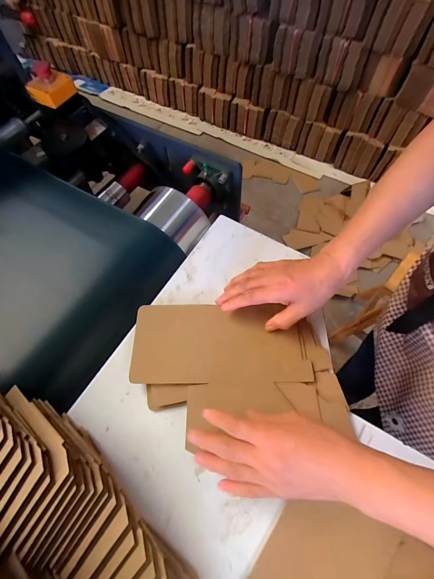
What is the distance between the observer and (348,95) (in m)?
1.415

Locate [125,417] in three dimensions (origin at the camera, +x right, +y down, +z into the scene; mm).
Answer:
(-121, 169, 378)

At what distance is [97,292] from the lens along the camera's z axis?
0.471 metres

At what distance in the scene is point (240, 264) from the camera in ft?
1.548

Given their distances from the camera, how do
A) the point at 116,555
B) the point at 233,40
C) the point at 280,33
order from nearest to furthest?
the point at 116,555
the point at 280,33
the point at 233,40

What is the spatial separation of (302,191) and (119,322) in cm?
147.5

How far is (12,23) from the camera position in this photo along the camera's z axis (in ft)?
1.756

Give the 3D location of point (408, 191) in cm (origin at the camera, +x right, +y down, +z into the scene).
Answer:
(23.6, -12.1, 34.5)

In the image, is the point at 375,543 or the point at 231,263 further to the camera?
the point at 231,263

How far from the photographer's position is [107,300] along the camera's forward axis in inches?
18.58

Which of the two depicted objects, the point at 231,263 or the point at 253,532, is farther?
the point at 231,263

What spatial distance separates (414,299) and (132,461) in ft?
1.659

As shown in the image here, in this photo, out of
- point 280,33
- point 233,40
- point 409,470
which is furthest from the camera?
point 233,40

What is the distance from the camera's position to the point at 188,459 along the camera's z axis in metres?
0.352

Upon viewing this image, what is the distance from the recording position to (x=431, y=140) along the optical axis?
0.326 m

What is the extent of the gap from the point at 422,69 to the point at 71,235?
5.056ft

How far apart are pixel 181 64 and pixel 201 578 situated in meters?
2.145

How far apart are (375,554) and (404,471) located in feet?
0.510

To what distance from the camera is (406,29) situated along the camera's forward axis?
1119 millimetres

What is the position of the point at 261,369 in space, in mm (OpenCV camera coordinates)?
(61, 108, 387)

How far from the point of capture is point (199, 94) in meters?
1.769

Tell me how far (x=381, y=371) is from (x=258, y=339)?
1.201 ft

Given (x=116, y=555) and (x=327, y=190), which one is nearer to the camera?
(x=116, y=555)
